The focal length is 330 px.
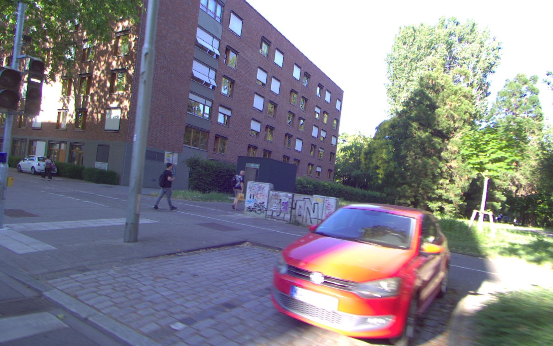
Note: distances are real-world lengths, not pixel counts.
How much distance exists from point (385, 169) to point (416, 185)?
128 inches

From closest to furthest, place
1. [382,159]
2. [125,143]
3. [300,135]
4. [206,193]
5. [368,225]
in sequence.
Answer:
[368,225], [206,193], [125,143], [382,159], [300,135]

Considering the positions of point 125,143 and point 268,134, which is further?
point 268,134

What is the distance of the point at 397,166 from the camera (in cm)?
3215

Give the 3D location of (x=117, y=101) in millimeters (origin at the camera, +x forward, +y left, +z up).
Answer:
(27083, 12861, 5507)

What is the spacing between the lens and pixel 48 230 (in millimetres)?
7212

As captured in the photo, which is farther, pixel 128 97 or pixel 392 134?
pixel 392 134

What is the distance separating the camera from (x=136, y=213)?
680 cm

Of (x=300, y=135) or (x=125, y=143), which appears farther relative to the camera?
(x=300, y=135)

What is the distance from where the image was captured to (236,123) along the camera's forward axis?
37.4 metres

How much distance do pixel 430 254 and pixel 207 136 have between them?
1245 inches

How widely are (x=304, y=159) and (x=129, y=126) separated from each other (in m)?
30.4

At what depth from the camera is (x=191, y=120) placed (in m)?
31.7

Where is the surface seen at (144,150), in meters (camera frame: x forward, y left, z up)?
(6.91, 2.76, 0.46)

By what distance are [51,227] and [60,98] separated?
30078 mm

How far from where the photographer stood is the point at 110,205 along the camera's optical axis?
1271 centimetres

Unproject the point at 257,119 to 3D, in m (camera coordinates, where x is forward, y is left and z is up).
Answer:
(40.80, 2.31, 6.32)

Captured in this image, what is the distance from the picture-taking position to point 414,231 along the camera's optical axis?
4321 mm

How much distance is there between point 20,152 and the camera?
36.1 meters

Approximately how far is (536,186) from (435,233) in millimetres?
40118

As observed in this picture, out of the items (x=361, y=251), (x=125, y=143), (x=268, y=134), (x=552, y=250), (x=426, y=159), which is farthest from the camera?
(x=268, y=134)

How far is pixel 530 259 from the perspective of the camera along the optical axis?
1023 cm

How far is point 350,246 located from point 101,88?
3034 centimetres
